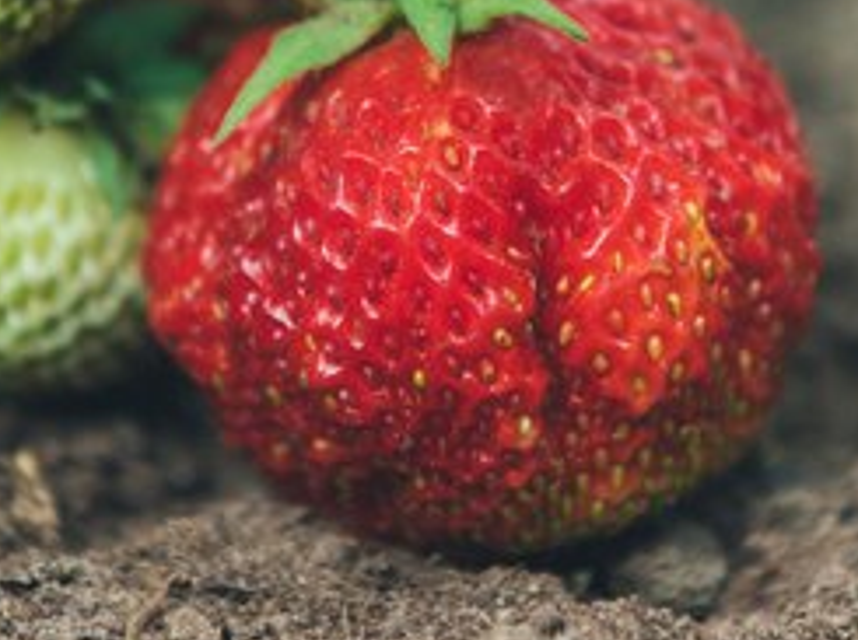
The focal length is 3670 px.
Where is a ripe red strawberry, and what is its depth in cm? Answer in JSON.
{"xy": [492, 267], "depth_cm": 23.1}
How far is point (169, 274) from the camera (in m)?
0.244
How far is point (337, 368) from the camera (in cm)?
23.3
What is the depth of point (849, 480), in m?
0.253
